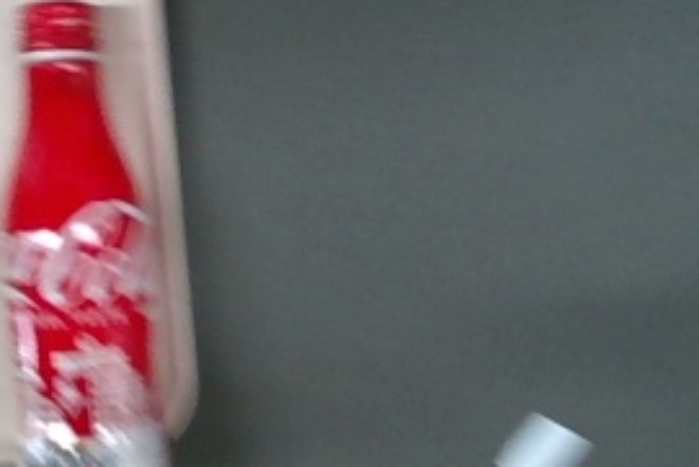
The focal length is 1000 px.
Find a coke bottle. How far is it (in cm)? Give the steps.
Location: (76, 272)
Edge pixels: (6, 281), (153, 271)
Span in pixels = sqrt((153 - 6)^2 + (281 - 271)^2) = 147 px
Physical span: about 5.2 cm
Distance = focal length * physical span / span in pixels = 1000 * 5.2 / 147 = 35.4 cm
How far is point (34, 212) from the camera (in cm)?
34.6
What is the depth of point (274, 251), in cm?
39.3
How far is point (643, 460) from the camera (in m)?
0.400
